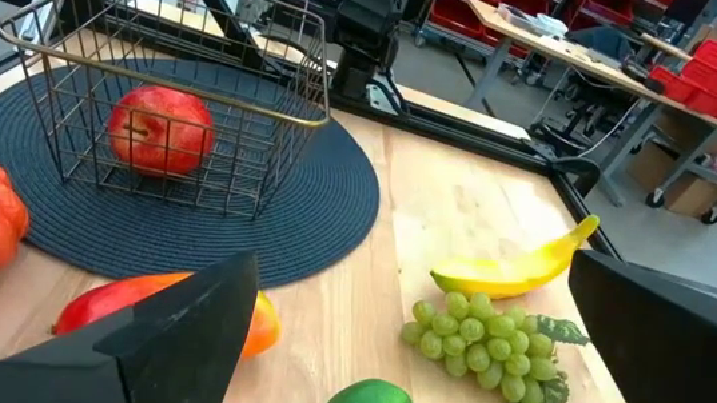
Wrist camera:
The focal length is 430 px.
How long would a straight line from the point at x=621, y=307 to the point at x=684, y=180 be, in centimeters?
About 362.4 cm, straight-line.
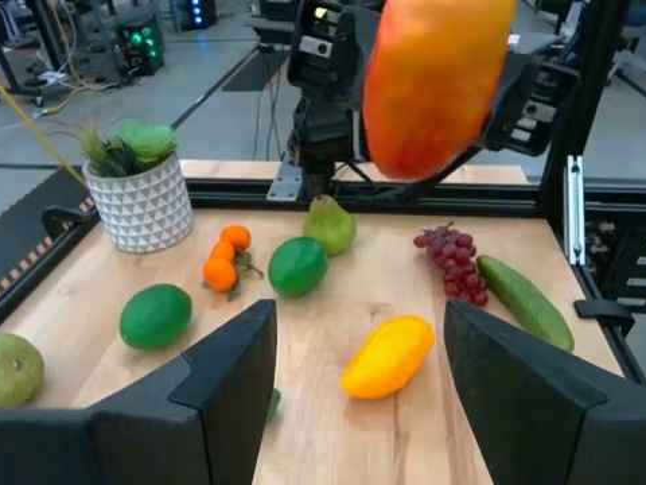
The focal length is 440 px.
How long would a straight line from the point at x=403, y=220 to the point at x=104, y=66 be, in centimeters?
About 459.2 cm, straight-line.
